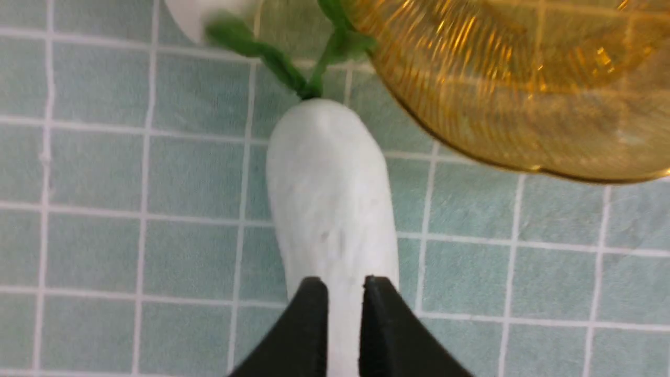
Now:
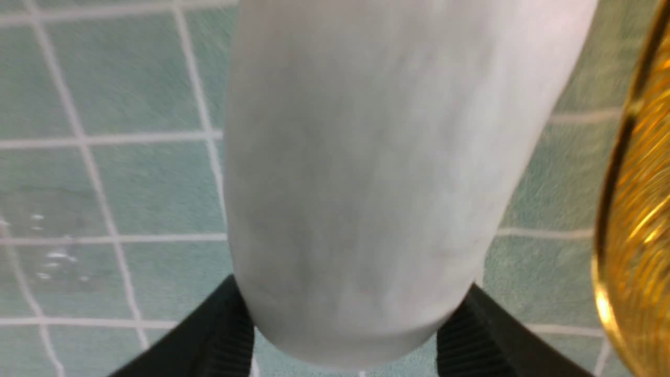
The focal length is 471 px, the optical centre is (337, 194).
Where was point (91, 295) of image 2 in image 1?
out of view
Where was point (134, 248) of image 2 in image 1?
out of view
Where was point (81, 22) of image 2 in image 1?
out of view
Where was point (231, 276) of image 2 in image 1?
on the gripper
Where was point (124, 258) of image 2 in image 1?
out of view
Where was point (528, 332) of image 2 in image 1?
on the gripper
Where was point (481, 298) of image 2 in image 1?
on the gripper
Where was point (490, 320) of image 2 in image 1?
on the gripper
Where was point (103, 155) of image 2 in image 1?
out of view
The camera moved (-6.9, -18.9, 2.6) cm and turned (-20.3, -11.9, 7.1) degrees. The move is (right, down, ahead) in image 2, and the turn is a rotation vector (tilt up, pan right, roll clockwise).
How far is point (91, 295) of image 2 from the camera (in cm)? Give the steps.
Same point in image 1: out of view, so can't triangulate
Depth by eye ≈ 20.1 cm
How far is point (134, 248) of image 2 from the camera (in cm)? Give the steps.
Same point in image 1: out of view, so can't triangulate
Depth by eye ≈ 18.9 cm
